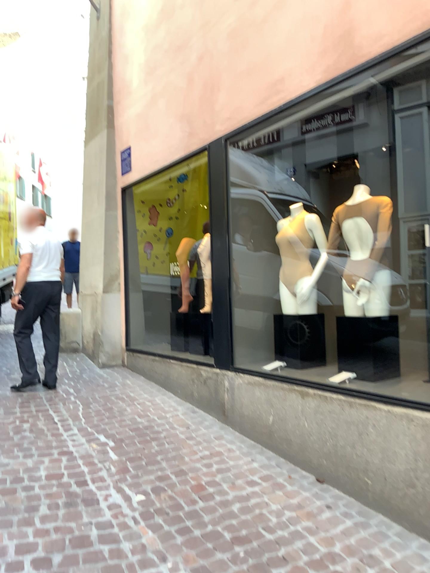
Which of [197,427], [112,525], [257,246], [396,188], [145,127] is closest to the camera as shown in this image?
[112,525]

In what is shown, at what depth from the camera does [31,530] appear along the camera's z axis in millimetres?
2270

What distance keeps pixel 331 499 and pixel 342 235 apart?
160cm

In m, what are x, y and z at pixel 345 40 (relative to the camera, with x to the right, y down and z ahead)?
(0.72, -1.37, 2.66)

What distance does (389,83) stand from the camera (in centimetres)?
279

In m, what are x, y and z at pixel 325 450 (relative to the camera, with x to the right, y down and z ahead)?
(0.65, 0.99, 2.84)

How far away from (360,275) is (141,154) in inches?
111

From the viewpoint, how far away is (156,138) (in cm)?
459

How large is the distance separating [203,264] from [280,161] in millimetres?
1128

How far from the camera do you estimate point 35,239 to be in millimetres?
4352

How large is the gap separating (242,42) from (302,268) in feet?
5.60

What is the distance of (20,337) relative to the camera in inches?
170

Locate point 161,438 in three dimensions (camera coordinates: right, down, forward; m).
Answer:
(-0.39, 1.10, 3.38)

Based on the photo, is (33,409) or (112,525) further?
(33,409)

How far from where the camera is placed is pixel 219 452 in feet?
10.5

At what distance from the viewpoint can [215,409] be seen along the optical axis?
3.83m

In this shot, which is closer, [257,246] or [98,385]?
[257,246]

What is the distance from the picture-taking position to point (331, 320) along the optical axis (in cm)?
390

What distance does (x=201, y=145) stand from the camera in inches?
155

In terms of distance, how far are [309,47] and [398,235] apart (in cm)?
137

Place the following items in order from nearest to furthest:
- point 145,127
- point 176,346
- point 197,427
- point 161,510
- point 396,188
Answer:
point 161,510 < point 396,188 < point 197,427 < point 176,346 < point 145,127

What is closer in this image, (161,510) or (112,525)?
(112,525)

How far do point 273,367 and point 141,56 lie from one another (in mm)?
3506
